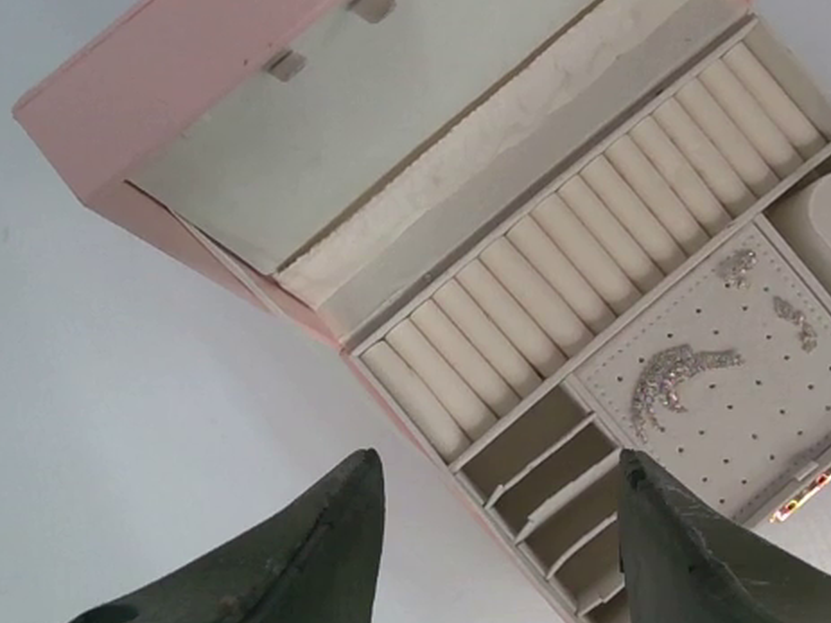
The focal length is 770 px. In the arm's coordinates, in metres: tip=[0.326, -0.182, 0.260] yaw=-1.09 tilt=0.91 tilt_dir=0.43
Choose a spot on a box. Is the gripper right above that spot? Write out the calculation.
Box: pixel (462, 140)
Going straight down, the gripper lands at: (478, 425)
Gap right in the image ≈ -0.006 m
Gap up in the image ≈ 0.106 m
Image right, in the arm's axes = (cos(yaw), sin(yaw)) = (cos(-1.09), sin(-1.09)) = (0.462, -0.887)
Image up, in the arm's axes = (-sin(yaw), cos(yaw)) = (0.887, 0.462)
Move = gap right · image right + gap up · image up = -0.006 · (0.462, -0.887) + 0.106 · (0.887, 0.462) = (0.091, 0.054) m
Goal = tip + move = (0.326, -0.182) + (0.091, 0.054) = (0.417, -0.128) m
Length of the move = √(0.091² + 0.054²) = 0.106 m
Lined up (within 0.02 m)? 0.106 ≥ 0.02, so no
